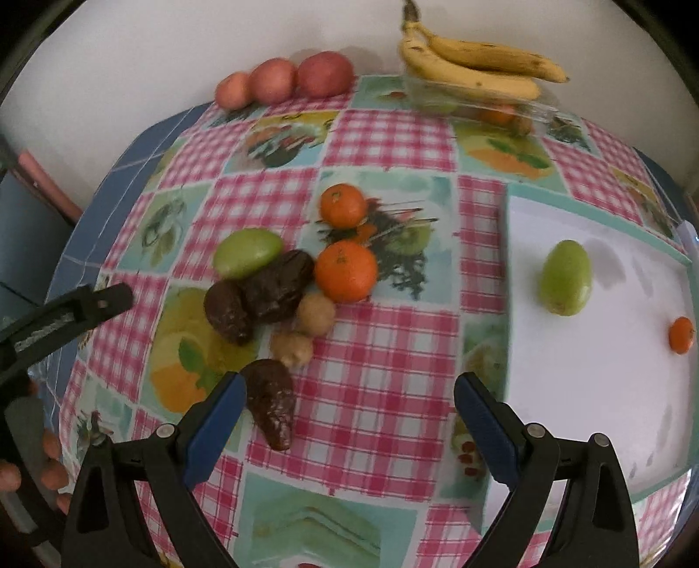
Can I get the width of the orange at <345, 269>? 3.8 centimetres
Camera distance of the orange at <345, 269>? 15.4 centimetres
